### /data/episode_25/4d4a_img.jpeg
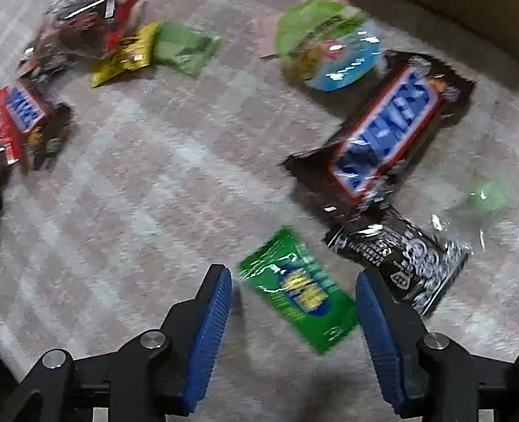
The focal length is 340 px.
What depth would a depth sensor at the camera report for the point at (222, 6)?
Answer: 6.2 inches
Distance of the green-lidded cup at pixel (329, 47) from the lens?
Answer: 4.7 inches
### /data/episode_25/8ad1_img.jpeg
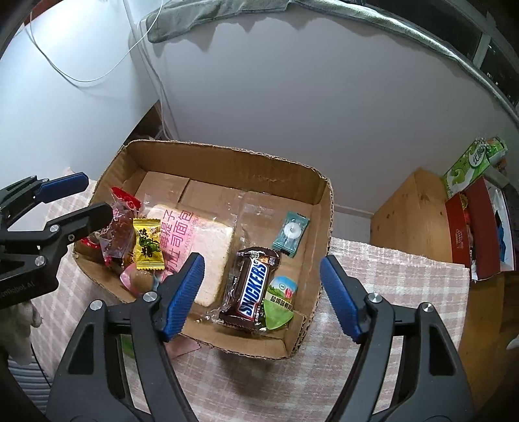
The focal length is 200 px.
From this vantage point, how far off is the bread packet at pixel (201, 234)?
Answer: 6.9 inches
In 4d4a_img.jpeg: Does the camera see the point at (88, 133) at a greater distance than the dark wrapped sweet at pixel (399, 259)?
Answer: Yes
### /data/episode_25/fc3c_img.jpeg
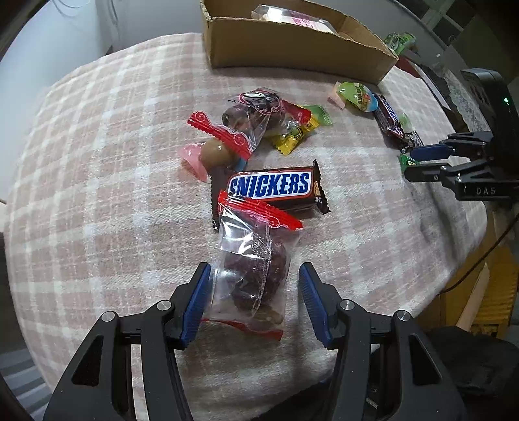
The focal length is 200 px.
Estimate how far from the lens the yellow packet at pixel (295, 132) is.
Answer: 6.0 inches
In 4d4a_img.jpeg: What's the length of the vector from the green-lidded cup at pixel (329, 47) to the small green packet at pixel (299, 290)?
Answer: 3.7 inches
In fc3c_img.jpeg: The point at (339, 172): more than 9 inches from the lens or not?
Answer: No
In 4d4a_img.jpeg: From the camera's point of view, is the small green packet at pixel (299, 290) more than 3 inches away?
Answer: Yes
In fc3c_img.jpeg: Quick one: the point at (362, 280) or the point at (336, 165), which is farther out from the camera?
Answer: The point at (336, 165)
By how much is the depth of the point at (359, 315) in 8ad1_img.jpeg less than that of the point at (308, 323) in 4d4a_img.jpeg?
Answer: 2.3 inches
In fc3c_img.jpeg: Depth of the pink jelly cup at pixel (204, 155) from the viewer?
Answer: 5.2 inches
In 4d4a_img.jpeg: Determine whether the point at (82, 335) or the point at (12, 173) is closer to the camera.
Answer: The point at (82, 335)
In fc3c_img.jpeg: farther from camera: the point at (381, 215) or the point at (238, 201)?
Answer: The point at (381, 215)
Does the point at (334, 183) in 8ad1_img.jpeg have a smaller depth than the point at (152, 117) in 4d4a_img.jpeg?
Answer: No
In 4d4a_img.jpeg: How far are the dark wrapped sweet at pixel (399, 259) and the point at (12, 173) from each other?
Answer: 8.6 inches
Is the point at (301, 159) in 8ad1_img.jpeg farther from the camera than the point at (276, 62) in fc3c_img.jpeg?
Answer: Yes
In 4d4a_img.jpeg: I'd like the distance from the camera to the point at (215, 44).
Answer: 6.0 inches
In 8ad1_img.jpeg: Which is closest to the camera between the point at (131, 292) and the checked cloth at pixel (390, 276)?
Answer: The point at (131, 292)
